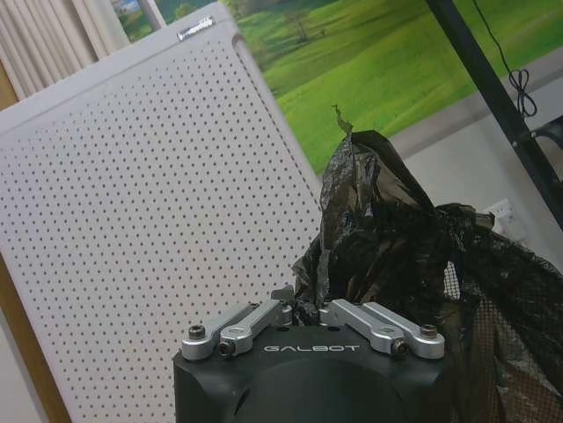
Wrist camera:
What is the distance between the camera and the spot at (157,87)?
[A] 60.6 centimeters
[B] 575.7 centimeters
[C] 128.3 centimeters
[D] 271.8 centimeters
[A] 60.6 centimeters
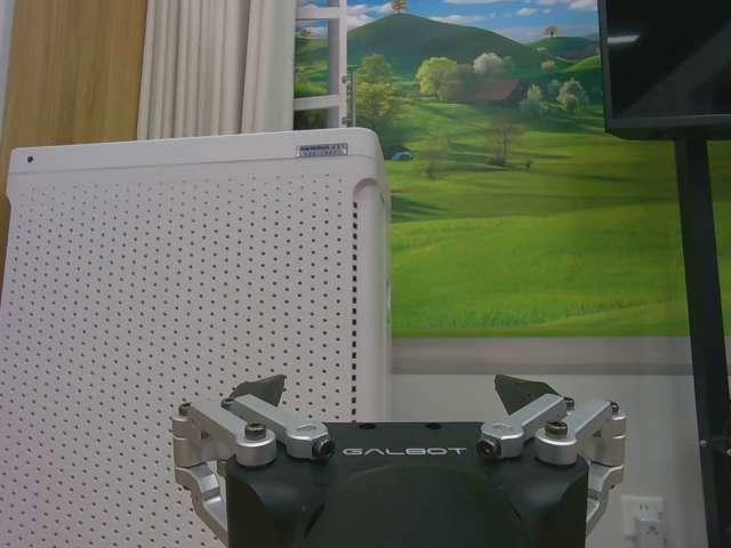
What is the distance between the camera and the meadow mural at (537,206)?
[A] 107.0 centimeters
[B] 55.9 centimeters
[A] 107.0 centimeters
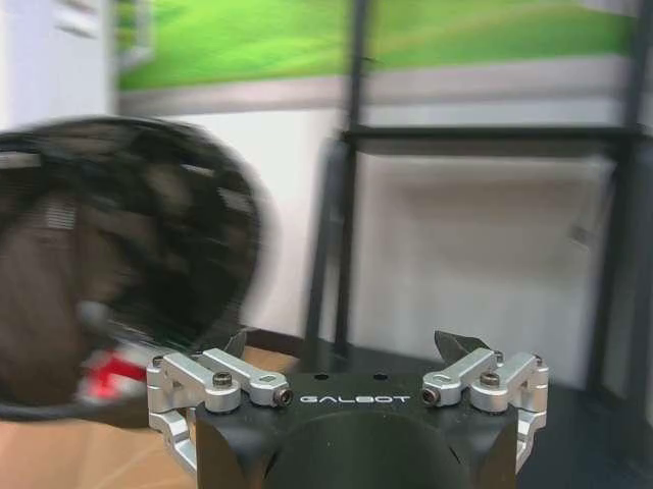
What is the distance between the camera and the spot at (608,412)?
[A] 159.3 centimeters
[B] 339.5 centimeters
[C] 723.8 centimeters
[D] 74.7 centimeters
[D] 74.7 centimeters
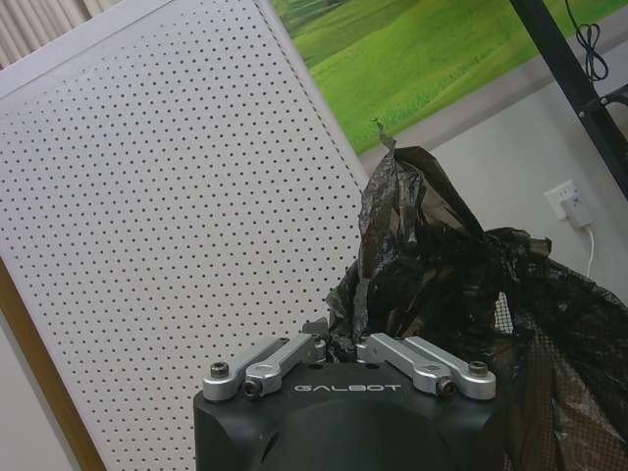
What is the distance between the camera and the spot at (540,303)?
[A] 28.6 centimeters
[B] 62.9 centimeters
[A] 28.6 centimeters
